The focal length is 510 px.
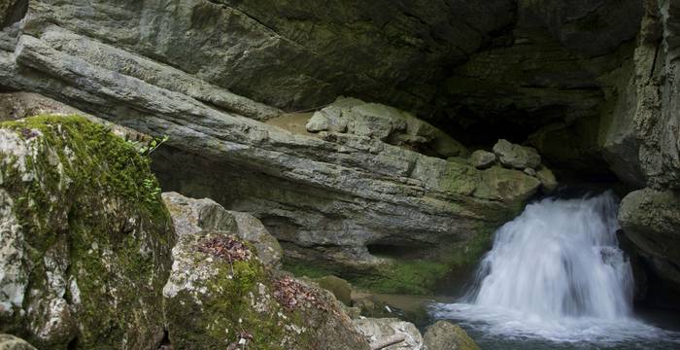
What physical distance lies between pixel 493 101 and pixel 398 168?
545 centimetres

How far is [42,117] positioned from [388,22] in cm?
1177

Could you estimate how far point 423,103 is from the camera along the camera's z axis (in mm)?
17078

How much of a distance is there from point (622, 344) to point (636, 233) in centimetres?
242

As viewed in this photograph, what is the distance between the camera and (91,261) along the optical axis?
2994 millimetres

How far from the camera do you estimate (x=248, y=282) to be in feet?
11.4

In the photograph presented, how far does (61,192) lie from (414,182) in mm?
11283

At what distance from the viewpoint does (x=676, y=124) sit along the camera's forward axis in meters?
7.70

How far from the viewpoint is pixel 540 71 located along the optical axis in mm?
14977

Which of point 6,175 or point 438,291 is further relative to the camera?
point 438,291

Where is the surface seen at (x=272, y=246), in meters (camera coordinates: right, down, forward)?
(-1.38, 1.46, 10.42)

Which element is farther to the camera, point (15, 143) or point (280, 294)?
point (280, 294)

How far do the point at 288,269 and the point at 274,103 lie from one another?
4545mm

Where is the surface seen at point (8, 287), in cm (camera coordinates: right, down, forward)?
(-157, 53, 240)

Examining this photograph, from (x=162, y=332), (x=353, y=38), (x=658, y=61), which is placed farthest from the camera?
(x=353, y=38)

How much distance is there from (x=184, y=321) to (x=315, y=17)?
11.3m

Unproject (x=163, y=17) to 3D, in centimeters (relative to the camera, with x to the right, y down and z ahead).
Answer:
(-405, -363, 1168)

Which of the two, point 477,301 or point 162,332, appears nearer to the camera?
point 162,332

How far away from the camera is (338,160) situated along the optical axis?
12828mm

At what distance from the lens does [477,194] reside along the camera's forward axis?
14148mm

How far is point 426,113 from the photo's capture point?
690 inches

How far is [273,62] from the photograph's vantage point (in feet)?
43.6

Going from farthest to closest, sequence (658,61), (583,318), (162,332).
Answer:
(583,318), (658,61), (162,332)
